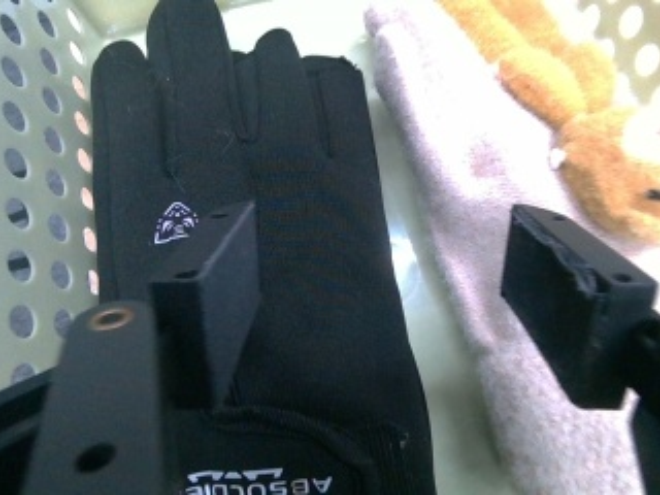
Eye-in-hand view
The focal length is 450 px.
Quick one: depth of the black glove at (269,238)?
About 0.136 metres.

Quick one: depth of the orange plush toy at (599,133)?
About 0.113 metres.

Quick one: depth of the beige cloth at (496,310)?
About 0.132 metres.

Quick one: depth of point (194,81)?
About 0.155 metres.

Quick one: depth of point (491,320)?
About 0.132 metres.

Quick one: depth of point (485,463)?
About 0.146 metres.

